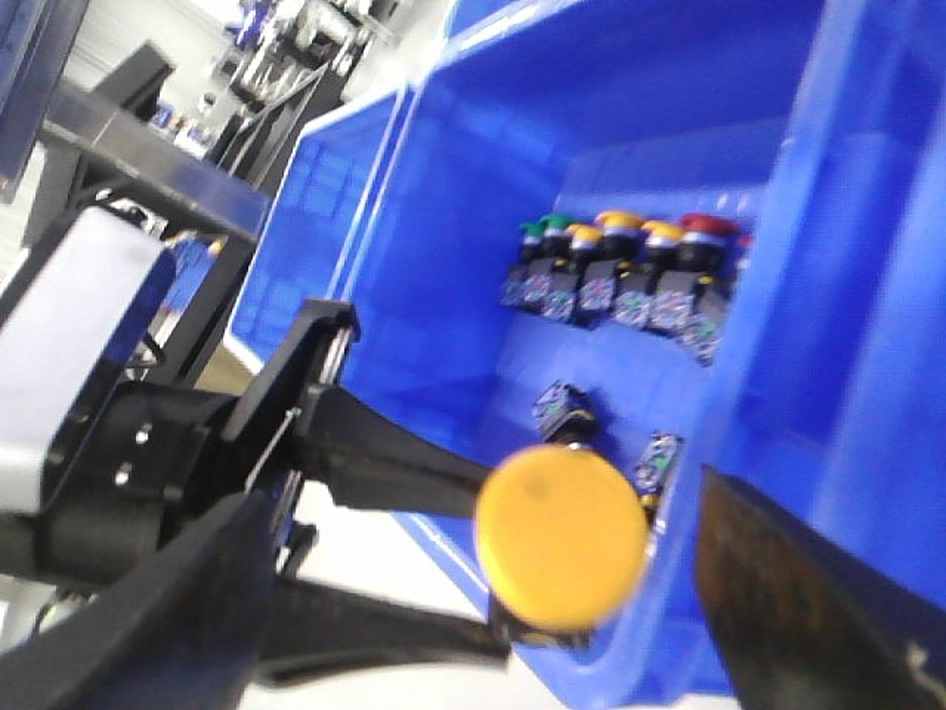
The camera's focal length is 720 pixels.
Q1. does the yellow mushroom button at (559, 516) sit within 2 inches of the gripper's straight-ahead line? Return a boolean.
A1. true

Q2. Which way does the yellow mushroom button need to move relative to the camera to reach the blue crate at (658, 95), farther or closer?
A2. farther

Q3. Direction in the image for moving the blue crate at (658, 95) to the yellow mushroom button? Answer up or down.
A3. down

